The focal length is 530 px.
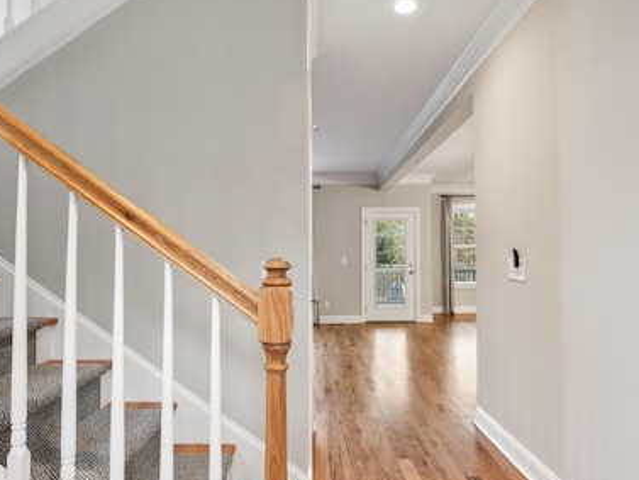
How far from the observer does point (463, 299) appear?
1010 cm

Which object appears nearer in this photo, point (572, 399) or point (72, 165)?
point (72, 165)

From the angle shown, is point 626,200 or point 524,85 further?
point 524,85

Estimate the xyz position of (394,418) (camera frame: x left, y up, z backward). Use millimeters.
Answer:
(-529, -1260, -3762)

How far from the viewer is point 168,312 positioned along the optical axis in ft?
4.33

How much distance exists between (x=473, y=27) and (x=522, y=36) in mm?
473

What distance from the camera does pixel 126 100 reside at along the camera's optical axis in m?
2.40

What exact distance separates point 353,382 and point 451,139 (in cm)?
292

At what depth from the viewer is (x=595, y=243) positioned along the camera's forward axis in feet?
7.00

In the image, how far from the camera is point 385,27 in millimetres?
3202

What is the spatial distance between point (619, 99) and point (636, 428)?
3.90ft

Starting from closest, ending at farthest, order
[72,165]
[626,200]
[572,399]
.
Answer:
[72,165]
[626,200]
[572,399]

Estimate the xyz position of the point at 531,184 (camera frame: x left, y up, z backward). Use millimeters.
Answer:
(-1098, 290, -2752)

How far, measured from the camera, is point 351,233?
29.7 ft

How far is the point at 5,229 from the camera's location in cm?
247

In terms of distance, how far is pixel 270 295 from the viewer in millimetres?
1289

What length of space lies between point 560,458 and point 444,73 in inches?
107

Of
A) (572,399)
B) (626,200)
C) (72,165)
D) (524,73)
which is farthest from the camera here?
(524,73)

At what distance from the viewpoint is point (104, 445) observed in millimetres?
1794

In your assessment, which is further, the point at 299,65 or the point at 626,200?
the point at 299,65

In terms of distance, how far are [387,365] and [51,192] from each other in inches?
157

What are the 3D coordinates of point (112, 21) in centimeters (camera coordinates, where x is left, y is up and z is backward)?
(93, 98, -241)

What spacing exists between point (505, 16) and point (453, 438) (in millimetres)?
2523
